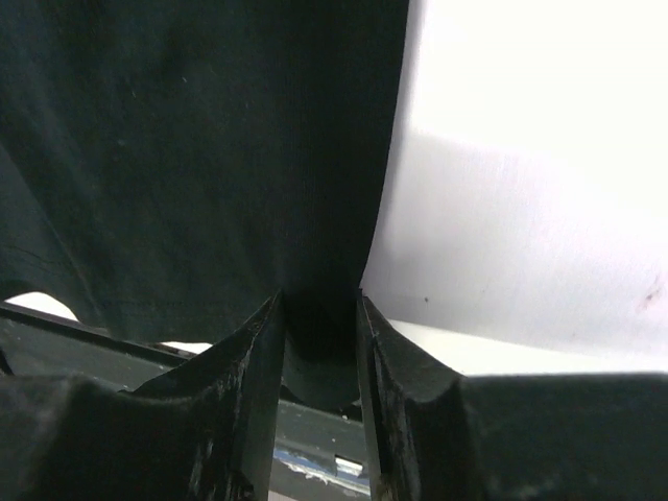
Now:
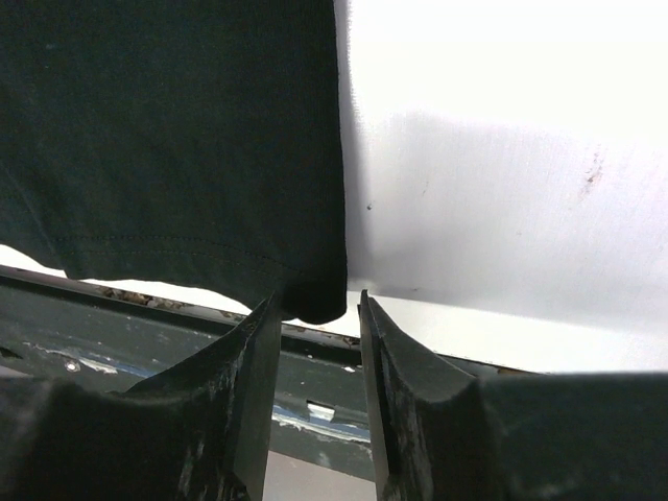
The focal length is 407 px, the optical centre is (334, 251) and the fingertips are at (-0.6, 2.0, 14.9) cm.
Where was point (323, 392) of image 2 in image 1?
[352, 448]
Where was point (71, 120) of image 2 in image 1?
[131, 200]
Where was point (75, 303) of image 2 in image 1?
[107, 349]
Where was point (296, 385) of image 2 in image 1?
[327, 441]
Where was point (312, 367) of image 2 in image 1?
[346, 427]
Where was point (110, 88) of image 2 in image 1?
[175, 173]
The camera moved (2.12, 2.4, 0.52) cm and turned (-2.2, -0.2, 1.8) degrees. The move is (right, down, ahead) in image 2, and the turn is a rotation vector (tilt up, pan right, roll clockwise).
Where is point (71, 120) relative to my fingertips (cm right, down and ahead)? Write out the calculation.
Same point in image 1: (131, 200)
Lens distortion: small
Without the rotation = (131, 200) rotated by (2.2, 0.2, -1.8) degrees = (130, 191)
Disparity in y = 191 − 120 = 71 px
Pixels from centre = 191 − 251 = -60 px
Depth = (focal length × move down − pixels from centre × move ahead) ÷ disparity = (407 × 2.4 − (-60) × 0.52) ÷ 71 = (976.8 − (-31.2)) ÷ 71 = 1008 ÷ 71 = 14.2 cm
Right of the camera = (x − centre x) × depth ÷ focal length = (71 − 334) × 14.2 ÷ 407 = -9.2 cm
Down from the camera = (y − centre y) × depth ÷ focal length = (120 − 251) × 14.2 ÷ 407 = -4.6 cm
Offset = (right, down, depth) − fingertips = (-9.2, -4.6, 14.2) − (-0.6, 2.0, 14.9) = (-8.6, -6.6, -0.7) cm
Between the fingers? no
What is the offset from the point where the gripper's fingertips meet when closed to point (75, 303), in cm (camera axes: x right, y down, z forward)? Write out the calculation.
Same point in image 1: (107, 349)
Lens distortion: small
Without the rotation = (107, 349) rotated by (2.2, 0.2, -1.8) degrees = (114, 339)
Disparity in x = 114 − 75 = 39 px
Pixels from centre = 114 − 334 = -220 px
Depth = (focal length × move right − pixels from centre × move ahead) ÷ disparity = (407 × 2.12 − (-220) × 0.52) ÷ 39 = (862.84 − (-114.4)) ÷ 39 = 977.24 ÷ 39 = 25.1 cm
Right of the camera = (x − centre x) × depth ÷ focal length = (75 − 334) × 25.1 ÷ 407 = -16.0 cm
Down from the camera = (y − centre y) × depth ÷ focal length = (303 − 251) × 25.1 ÷ 407 = 3.2 cm
Offset = (right, down, depth) − fingertips = (-16.0, 3.2, 25.1) − (-0.6, 2.0, 14.9) = (-15.4, 1.2, 10.2) cm
Between the fingers? no
